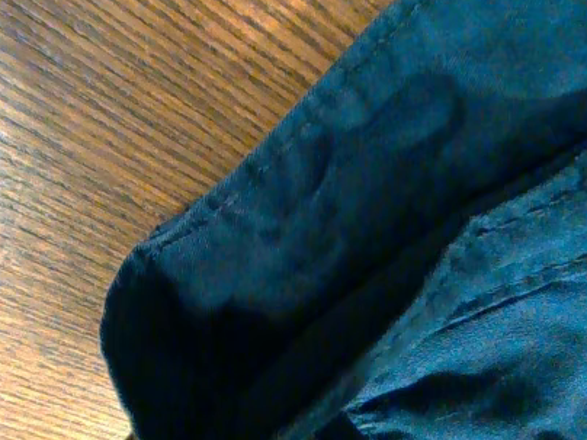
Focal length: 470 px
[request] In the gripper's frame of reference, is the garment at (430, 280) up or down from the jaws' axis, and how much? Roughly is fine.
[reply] 3 centimeters up.
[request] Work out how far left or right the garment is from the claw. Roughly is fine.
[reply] 3 centimeters right.
